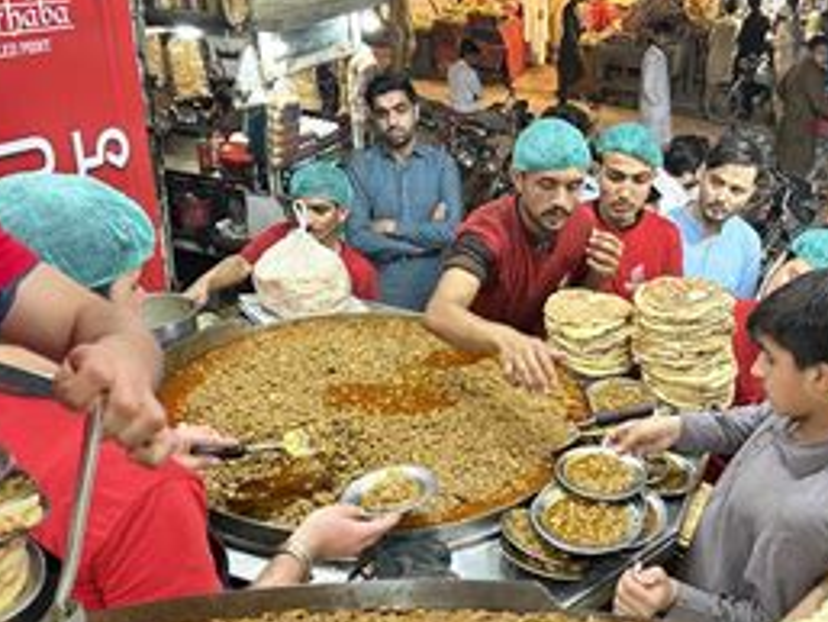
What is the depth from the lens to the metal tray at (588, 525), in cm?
352.3
